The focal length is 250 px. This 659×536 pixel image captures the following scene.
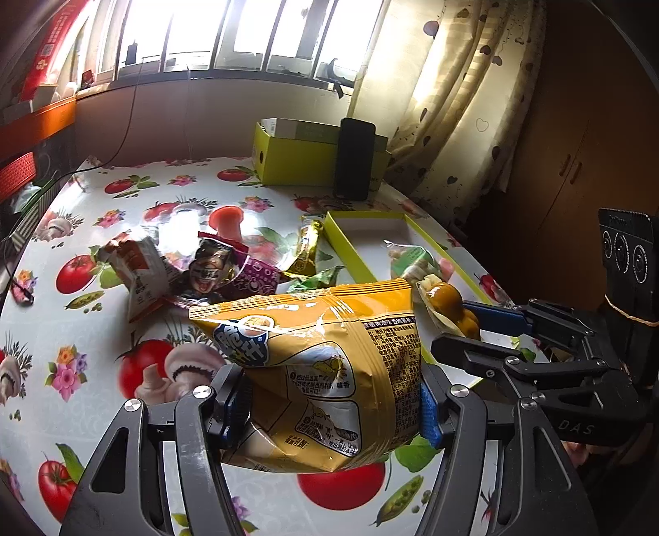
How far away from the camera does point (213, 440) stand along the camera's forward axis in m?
0.061

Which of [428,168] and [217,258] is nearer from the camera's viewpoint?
[217,258]

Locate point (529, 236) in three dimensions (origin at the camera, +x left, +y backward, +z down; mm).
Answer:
(-797, -755, -158)

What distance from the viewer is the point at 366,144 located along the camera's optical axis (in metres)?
0.439

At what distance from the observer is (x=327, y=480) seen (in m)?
0.139

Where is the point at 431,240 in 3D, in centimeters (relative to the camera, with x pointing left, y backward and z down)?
(-16.1, -36.8, -5.7)

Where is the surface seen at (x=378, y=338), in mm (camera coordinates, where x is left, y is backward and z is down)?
(-17, -84, 21)

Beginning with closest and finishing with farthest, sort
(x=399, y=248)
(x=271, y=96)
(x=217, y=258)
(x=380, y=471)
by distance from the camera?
(x=380, y=471) < (x=217, y=258) < (x=399, y=248) < (x=271, y=96)

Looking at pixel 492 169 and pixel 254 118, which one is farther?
pixel 492 169

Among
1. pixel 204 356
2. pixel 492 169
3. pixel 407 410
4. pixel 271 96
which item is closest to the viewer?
pixel 407 410

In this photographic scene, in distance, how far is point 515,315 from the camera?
13.9 cm

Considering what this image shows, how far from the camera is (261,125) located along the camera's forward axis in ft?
1.504

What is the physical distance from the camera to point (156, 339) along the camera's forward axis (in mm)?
182

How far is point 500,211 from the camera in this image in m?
0.858

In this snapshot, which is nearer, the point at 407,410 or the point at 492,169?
the point at 407,410

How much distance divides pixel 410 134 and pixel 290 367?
822mm

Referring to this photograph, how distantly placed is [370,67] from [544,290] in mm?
970

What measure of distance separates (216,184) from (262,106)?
320 millimetres

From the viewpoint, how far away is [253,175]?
18.65 inches

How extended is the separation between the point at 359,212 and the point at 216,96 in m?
0.507

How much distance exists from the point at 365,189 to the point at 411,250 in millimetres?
243

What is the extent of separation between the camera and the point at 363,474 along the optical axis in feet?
0.482
